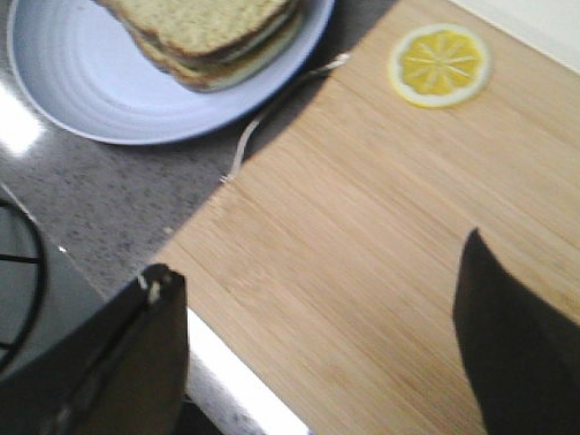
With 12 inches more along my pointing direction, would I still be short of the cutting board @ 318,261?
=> no
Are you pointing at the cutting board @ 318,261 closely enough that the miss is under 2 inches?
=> no
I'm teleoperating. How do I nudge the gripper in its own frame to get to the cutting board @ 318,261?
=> right 0.1 inches; down 3.7 inches; forward 6.5 inches
